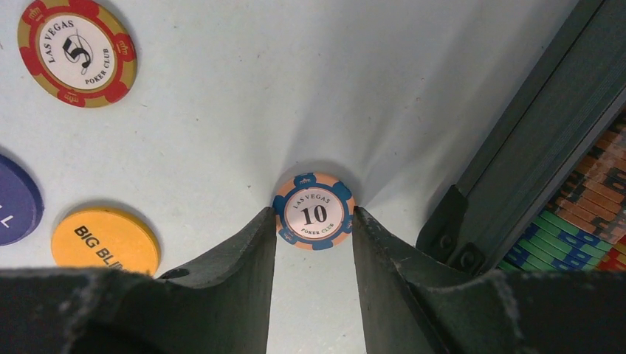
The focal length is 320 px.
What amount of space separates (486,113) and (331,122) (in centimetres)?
7.0

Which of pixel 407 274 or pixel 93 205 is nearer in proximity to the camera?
pixel 407 274

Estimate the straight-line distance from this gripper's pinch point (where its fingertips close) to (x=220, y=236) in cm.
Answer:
4.8

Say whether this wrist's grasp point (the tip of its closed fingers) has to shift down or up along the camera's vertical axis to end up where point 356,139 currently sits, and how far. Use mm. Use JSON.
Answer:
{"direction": "up", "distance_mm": 34}

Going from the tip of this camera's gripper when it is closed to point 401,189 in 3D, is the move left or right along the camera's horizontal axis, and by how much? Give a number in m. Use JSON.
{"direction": "right", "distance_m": 0.042}

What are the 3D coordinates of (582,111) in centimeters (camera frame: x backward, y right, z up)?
(-9.8, 8.3, 2.1)

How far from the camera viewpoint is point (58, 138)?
131 mm

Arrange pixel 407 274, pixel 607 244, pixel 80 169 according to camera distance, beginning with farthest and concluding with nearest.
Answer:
pixel 80 169, pixel 607 244, pixel 407 274

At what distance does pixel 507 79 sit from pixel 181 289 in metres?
0.149

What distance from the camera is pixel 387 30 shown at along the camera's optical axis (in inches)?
4.93

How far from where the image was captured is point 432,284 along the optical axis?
0.209ft

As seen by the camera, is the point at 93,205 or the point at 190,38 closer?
the point at 190,38

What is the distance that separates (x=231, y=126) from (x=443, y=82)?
92 mm

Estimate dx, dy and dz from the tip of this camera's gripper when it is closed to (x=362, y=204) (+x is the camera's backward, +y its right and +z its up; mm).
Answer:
(-5, 23, 4)

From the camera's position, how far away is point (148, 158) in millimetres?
138

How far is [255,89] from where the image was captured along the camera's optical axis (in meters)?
0.130

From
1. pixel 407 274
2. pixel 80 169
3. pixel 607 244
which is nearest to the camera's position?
pixel 407 274

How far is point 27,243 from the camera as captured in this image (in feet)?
0.486

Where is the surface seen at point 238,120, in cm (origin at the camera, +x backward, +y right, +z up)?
(-13.4, -3.3, 2.5)

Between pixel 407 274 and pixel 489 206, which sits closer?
pixel 407 274

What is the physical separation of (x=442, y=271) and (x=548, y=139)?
2.68 inches

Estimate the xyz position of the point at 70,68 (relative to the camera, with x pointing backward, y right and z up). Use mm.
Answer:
(-120, -94, 42)

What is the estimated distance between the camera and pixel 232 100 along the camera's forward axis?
131mm

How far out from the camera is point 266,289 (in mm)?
108

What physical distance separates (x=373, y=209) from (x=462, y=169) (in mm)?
46

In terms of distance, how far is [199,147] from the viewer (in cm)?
13.8

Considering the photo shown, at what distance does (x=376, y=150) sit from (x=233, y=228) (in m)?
0.077
